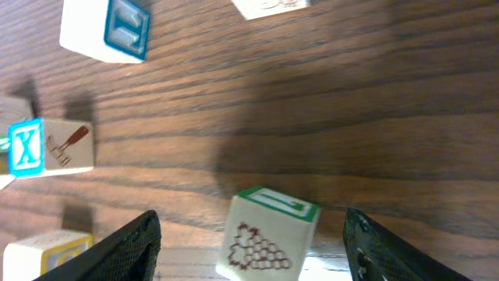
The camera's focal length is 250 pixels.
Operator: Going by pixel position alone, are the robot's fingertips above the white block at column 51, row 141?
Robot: No.
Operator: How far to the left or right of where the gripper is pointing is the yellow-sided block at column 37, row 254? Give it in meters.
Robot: Laterally, the yellow-sided block at column 37, row 254 lies away from the gripper tips by 0.111 m left.
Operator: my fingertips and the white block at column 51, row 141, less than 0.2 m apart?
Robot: Yes
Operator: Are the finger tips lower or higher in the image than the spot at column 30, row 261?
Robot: The finger tips are higher in the image.
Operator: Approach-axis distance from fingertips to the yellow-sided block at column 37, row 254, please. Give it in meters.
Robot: Along where the gripper points, the separation between its tips and the yellow-sided block at column 37, row 254 is 0.023 m.
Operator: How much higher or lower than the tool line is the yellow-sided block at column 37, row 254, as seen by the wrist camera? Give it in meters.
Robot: According to the wrist camera, the yellow-sided block at column 37, row 254 sits relative to the claw's center line at 0.039 m down.
